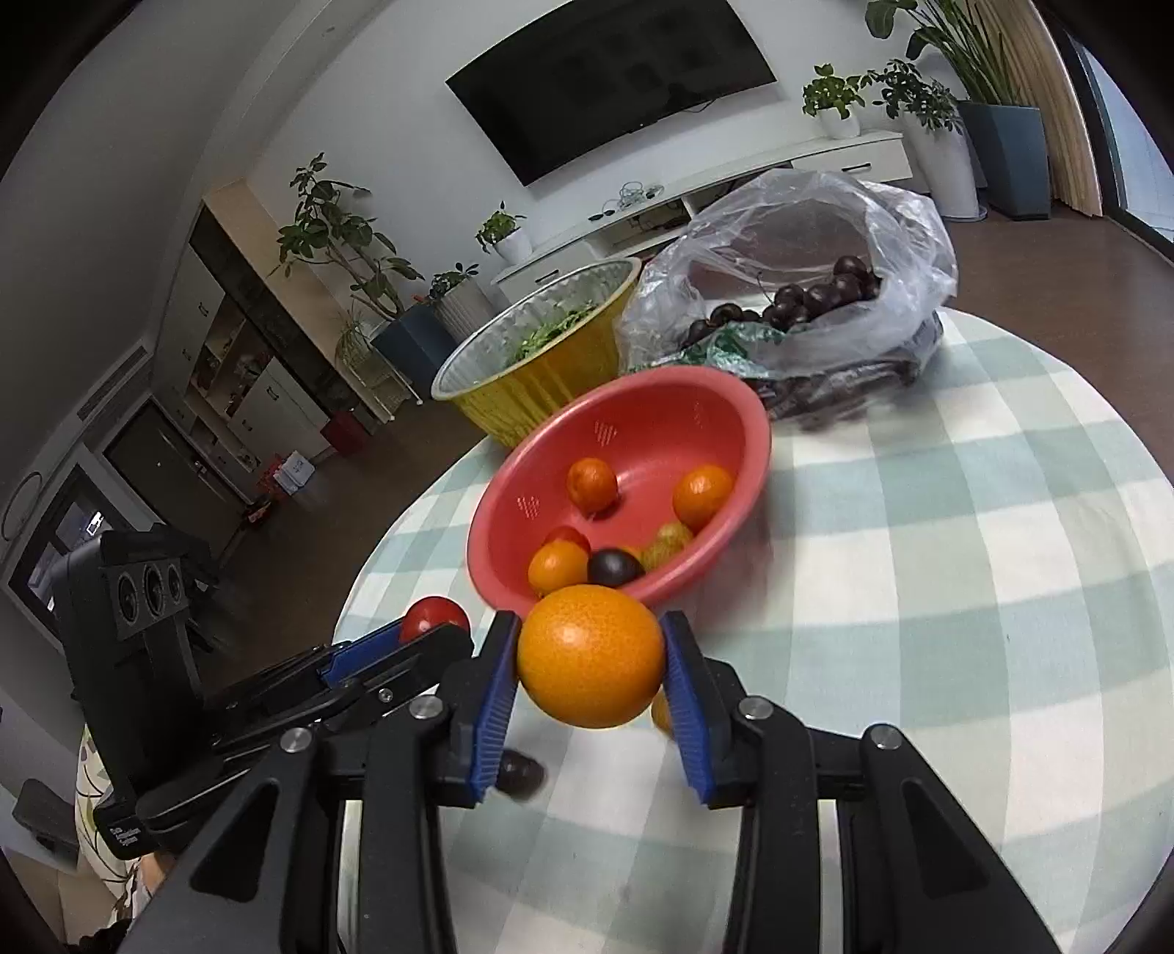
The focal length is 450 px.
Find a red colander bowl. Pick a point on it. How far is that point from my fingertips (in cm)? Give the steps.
Where the fingertips would meet: at (592, 633), depth ≈ 12.9 cm
Red colander bowl: at (662, 422), depth ≈ 31.6 cm
Forward = object depth - fingertip depth = 31.6 - 12.9 = 18.7 cm
Right of the fingertips ≈ 5.2 cm
Down from the fingertips ≈ -9.9 cm
Total distance = sqrt(forward^2 + right^2 + down^2) = sqrt(18.7^2 + 5.2^2 + (-9.9)^2) = 21.8 cm
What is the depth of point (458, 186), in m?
1.87
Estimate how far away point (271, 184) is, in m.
1.86
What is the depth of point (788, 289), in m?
0.32
